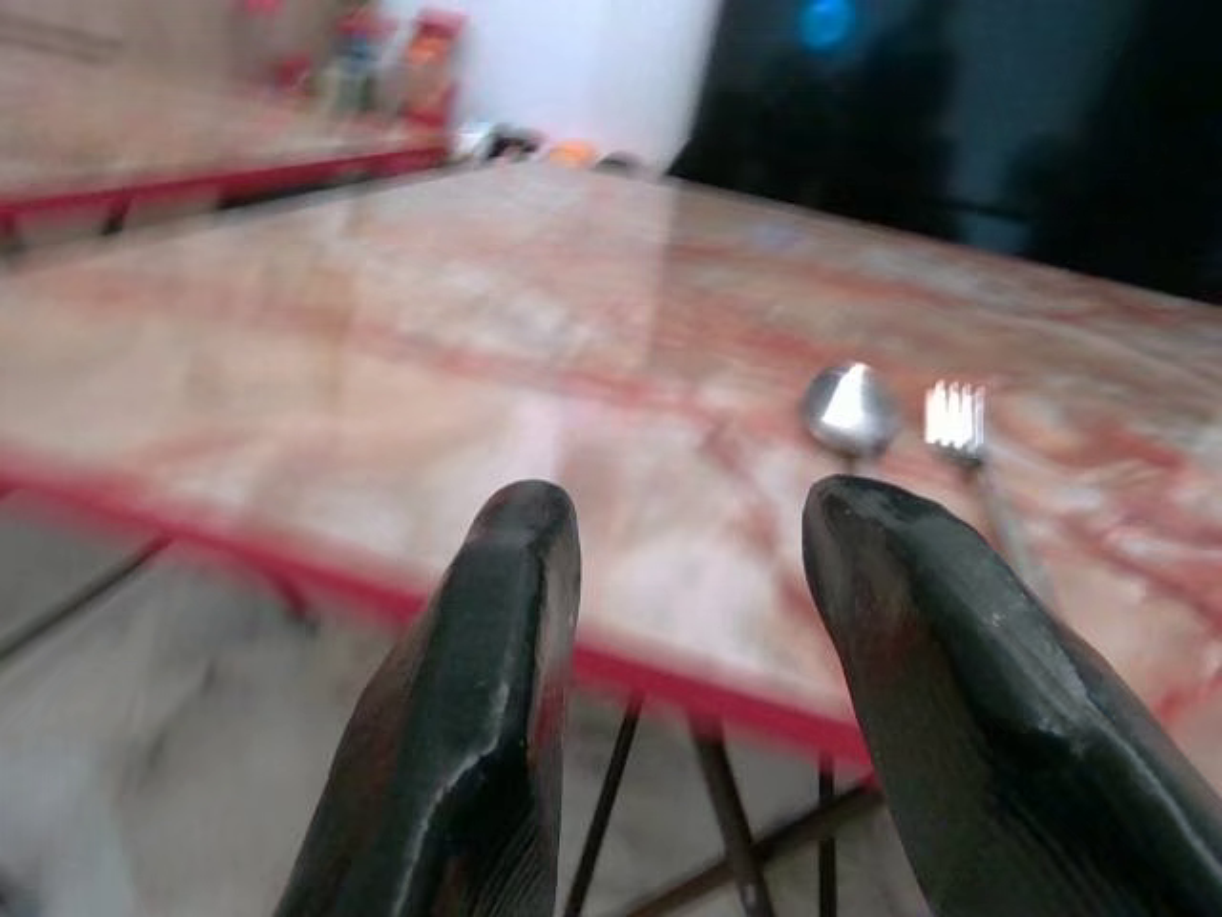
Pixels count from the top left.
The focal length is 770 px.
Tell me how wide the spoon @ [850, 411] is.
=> 46 mm
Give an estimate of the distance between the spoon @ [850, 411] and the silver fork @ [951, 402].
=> 88 mm
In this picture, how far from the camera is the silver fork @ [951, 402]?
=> 390 mm
